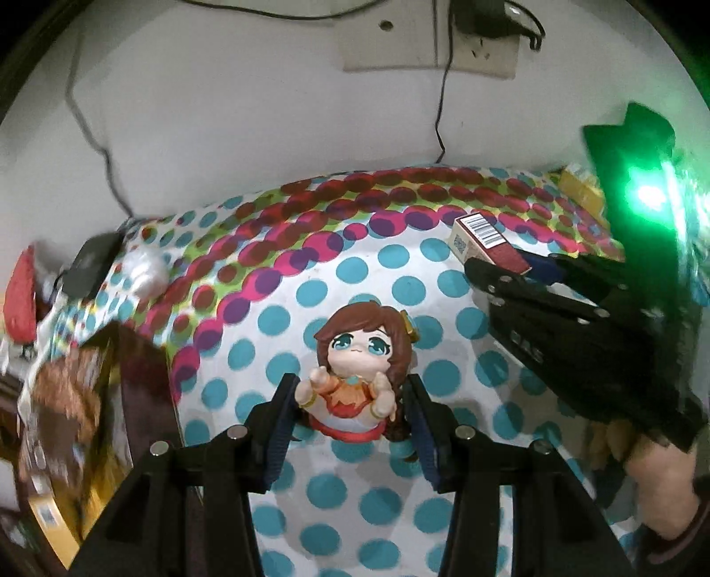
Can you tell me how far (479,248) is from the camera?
0.156 metres

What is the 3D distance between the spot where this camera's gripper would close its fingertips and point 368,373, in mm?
30

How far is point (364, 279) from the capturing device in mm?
190

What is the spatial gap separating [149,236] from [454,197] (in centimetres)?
34.2

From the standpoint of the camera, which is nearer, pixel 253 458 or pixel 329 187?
pixel 253 458

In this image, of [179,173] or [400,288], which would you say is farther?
[179,173]

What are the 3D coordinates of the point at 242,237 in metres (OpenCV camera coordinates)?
(-0.099, -0.063, 0.231)

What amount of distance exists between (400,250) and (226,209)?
0.625 ft

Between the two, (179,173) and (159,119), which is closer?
(159,119)

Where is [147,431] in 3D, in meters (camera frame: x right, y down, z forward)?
(-0.122, 0.075, 0.117)

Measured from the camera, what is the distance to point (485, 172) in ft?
0.781

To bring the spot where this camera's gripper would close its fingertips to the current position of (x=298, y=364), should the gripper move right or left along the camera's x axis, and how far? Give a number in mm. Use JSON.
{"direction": "left", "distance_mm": 32}

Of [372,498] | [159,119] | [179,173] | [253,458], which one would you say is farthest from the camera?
[179,173]

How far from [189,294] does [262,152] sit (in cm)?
15.7

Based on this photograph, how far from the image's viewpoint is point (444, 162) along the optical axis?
0.258 m

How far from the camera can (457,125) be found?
216 mm

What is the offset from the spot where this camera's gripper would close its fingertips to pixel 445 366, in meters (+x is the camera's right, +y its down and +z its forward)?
(0.057, 0.001, 0.023)

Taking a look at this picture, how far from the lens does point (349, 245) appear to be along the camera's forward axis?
0.679 ft

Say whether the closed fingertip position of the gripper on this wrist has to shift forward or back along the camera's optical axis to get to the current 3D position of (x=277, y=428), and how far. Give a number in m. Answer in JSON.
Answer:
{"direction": "back", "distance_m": 0.051}

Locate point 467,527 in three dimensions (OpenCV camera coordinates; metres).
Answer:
(0.025, 0.046, 0.039)

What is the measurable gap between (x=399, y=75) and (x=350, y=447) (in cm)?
28.8

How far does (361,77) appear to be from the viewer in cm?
17.5

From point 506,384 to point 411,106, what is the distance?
24.6cm

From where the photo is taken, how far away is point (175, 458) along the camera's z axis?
6.0 centimetres

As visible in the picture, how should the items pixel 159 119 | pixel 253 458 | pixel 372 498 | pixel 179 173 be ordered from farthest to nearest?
pixel 179 173 > pixel 159 119 > pixel 372 498 > pixel 253 458

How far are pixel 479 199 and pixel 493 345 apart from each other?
0.467 feet

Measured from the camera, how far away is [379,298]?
0.181 m
